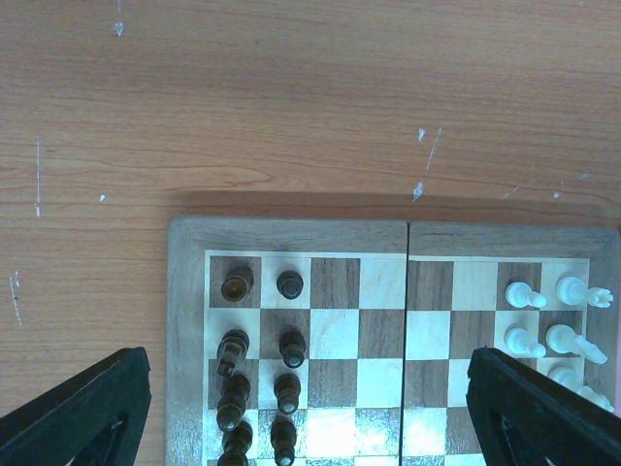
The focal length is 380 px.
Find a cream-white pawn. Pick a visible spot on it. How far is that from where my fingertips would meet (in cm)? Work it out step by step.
Where the fingertips would meet: pixel (309, 371), depth ≈ 9.5 cm
Cream-white pawn: pixel (520, 295), depth ≈ 23.1 cm
Forward = object depth - fingertip depth = 23.1 - 9.5 = 13.6 cm
Right of the fingertips ≈ 13.0 cm
Down from the fingertips ≈ 0.3 cm
Straight-line distance = √(forward² + right² + down²) = √(13.6² + 13.0² + 0.3²) = 18.8 cm
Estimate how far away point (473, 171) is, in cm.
25.8
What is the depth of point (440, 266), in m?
0.232
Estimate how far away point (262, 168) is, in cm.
24.7
